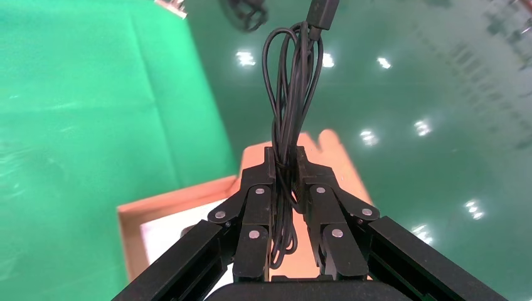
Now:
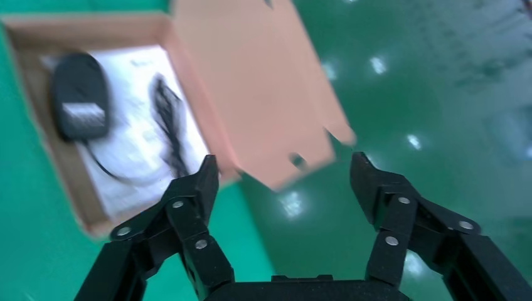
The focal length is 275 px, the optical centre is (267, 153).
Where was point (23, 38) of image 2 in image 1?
[128, 216]
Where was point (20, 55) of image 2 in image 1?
[124, 229]
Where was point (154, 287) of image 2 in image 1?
out of view
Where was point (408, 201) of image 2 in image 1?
on the gripper
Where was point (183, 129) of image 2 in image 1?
hidden
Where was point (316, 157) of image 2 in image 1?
out of view
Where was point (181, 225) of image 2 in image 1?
on the gripper
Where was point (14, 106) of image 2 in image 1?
[115, 277]
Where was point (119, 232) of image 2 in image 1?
on the gripper
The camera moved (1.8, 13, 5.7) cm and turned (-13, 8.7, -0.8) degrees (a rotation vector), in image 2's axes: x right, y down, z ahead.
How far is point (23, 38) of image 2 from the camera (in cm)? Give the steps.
In image 1: (128, 216)
Lens distortion: small
Corrected for the turn = (128, 216) rotated by (13, -8.7, 0.8) degrees = (75, 153)
Shift in y = 153 - 38 = 115 px
Pixels from centre = 153 - 153 = 0 px
Depth = (focal length × move down - pixels from centre × move ahead) / shift = (275 × 13 - 0 × 5.7) / 115 = (3575 - 0) / 115 = 3575 / 115 = 31.1 cm
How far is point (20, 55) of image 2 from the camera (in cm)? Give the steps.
In image 1: (124, 229)
Lens distortion: small
Corrected for the turn = (124, 229) rotated by (13, -8.7, 0.8) degrees = (72, 166)
Shift in y = 166 - 55 = 111 px
Pixels from centre = 166 - 153 = 13 px
Depth = (focal length × move down - pixels from centre × move ahead) / shift = (275 × 13 - 13 × 5.7) / 111 = (3575 - 74.1) / 111 = 3500.9 / 111 = 31.5 cm
